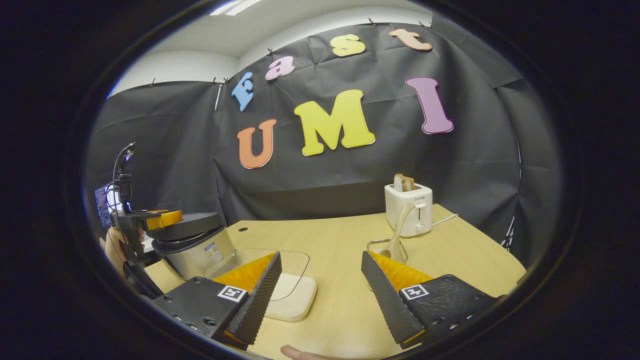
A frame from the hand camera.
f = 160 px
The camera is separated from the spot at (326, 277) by 36.6 cm.
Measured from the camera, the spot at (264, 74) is 70.6 cm away.
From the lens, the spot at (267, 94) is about 73.8 cm away.
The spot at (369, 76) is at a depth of 56.8 cm.
